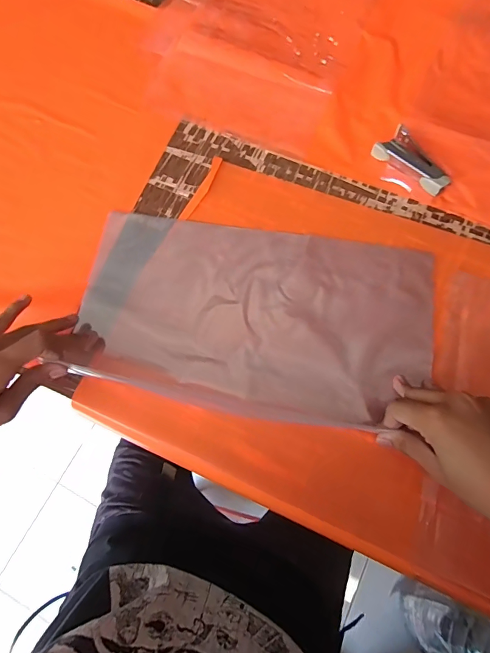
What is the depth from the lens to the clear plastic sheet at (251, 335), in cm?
39.8
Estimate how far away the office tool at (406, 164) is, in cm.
44.3
